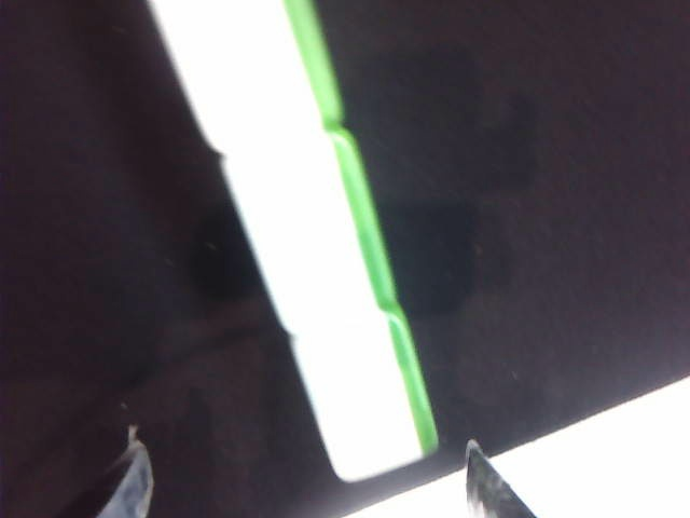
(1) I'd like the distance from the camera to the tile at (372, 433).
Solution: 9.3 cm.
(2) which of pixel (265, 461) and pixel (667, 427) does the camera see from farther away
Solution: pixel (667, 427)
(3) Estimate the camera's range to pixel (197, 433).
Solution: Estimated at 13.4 cm.
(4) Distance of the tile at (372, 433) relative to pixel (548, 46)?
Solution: Somewhere around 10.1 cm.
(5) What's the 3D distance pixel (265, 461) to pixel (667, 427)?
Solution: That's roughly 13.6 cm.
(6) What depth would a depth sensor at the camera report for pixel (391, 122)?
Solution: Around 12.1 cm.
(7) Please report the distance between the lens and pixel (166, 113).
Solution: Maybe 11.2 cm.
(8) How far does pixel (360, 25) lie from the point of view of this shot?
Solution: Close to 11.4 cm.
